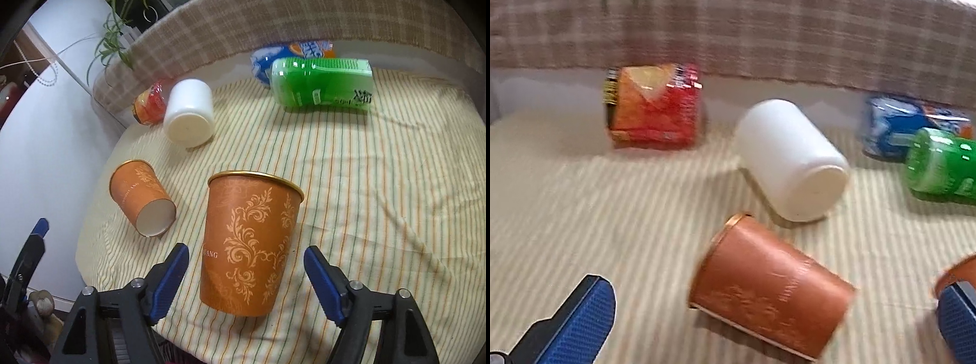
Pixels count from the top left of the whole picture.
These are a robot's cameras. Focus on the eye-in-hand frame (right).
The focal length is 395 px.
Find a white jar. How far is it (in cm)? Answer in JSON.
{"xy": [794, 170], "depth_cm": 30.0}
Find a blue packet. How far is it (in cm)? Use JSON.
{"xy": [899, 125], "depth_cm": 40.5}
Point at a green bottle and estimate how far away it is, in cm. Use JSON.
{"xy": [963, 167], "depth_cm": 35.8}
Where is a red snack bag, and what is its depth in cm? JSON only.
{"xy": [657, 106], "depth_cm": 36.9}
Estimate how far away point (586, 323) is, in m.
0.088
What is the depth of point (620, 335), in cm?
22.8
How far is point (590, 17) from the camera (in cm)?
38.2
